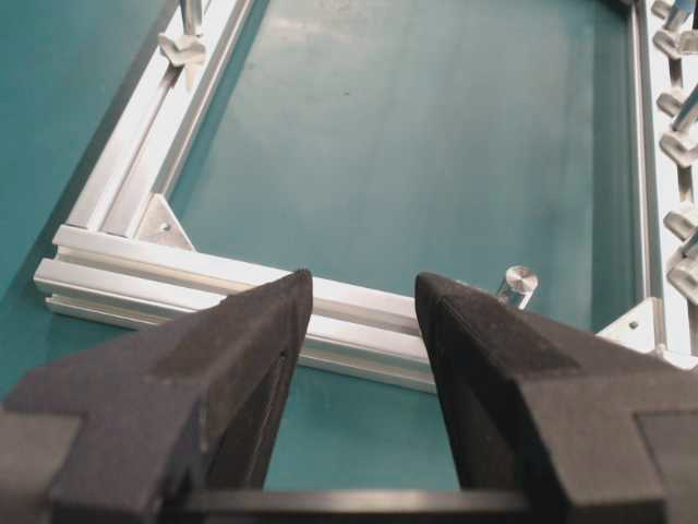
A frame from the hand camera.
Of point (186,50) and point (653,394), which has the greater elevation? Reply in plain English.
Point (653,394) is higher.
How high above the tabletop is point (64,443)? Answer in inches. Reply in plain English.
It's 9.3 inches up.
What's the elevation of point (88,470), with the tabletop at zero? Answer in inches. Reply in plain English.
It's 9.4 inches up.
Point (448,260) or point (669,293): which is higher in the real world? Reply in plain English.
It's point (669,293).
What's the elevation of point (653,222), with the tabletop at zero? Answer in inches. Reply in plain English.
It's 0.7 inches up.
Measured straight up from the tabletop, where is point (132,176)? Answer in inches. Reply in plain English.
It's 0.9 inches up.
